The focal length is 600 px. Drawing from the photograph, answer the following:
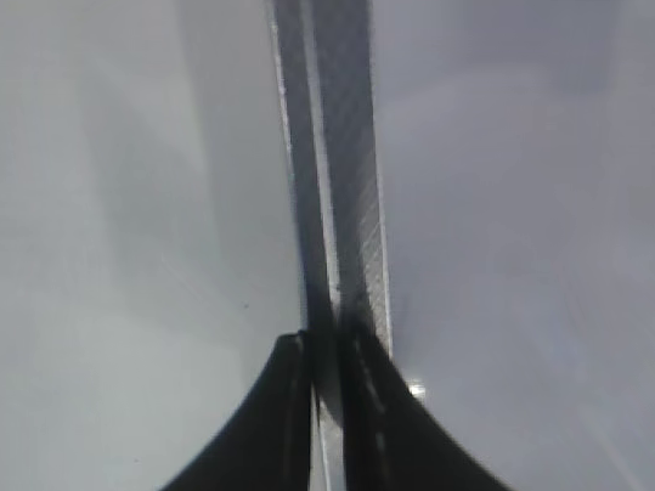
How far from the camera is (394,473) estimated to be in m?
0.07

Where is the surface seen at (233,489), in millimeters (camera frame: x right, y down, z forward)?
(-11, 28, 70)

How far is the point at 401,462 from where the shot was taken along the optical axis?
76mm

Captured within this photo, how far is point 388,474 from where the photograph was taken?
7.3cm

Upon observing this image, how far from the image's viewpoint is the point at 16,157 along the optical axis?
102 mm

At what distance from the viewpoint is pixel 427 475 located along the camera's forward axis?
7.3 centimetres

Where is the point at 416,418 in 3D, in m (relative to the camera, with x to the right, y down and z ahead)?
(0.013, 0.024, 0.086)

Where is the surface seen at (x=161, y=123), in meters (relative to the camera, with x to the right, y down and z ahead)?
(-0.029, -0.021, 0.102)

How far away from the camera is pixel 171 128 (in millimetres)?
103

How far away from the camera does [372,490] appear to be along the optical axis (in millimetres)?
72

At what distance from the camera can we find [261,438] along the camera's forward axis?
0.269ft

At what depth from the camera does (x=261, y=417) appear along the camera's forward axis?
0.09 metres
